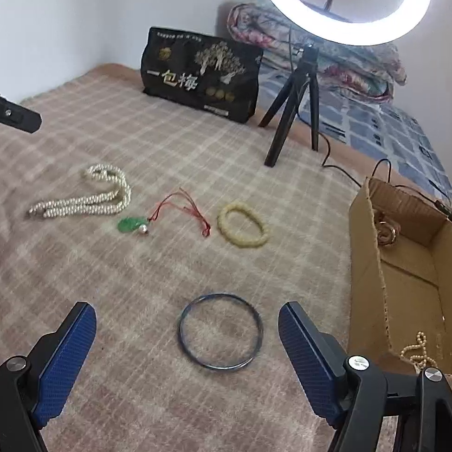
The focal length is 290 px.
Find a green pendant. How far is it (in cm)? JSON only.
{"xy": [127, 225], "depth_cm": 28.8}
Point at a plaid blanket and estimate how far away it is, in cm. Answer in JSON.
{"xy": [155, 437], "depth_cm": 15.7}
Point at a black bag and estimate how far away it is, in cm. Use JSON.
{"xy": [189, 68], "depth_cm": 47.4}
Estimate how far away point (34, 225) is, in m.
0.270
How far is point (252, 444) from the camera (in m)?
0.156
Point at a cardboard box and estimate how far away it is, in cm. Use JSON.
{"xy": [416, 284], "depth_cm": 26.9}
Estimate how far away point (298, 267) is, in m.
0.274
